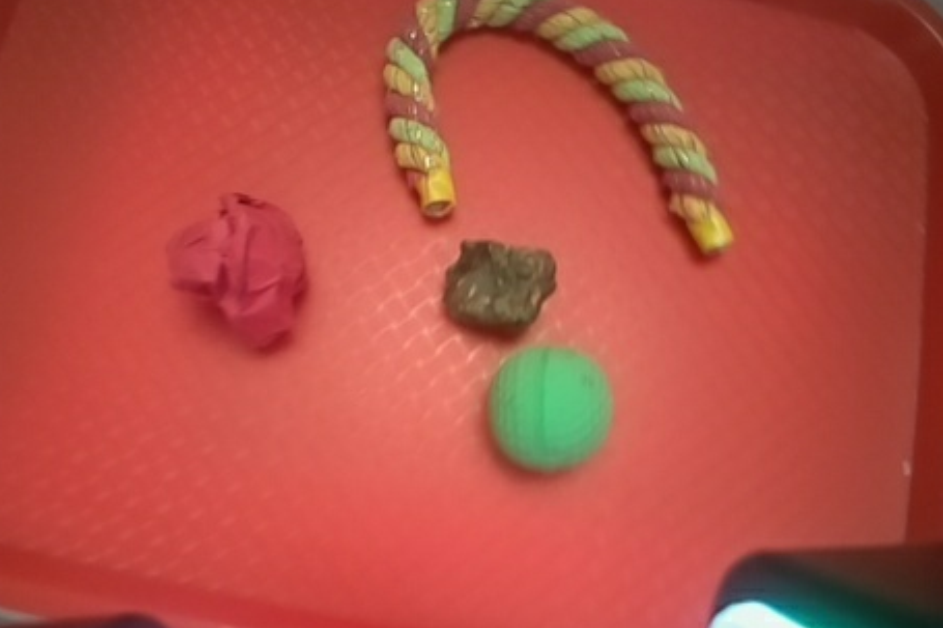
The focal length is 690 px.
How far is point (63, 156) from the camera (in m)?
0.246
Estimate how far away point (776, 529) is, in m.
0.240
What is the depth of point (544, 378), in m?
0.208
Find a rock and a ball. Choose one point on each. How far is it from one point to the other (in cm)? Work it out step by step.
Rock: pixel (500, 287), depth ≈ 22.0 cm
Ball: pixel (552, 409), depth ≈ 20.6 cm
Offset in the image plane ≈ 4.2 cm
Depth offset = 22.0 - 20.6 = 1.4 cm
Total distance = √(offset in the image plane² + depth offset²) = √(4.2² + 1.4²) = 4.4 cm
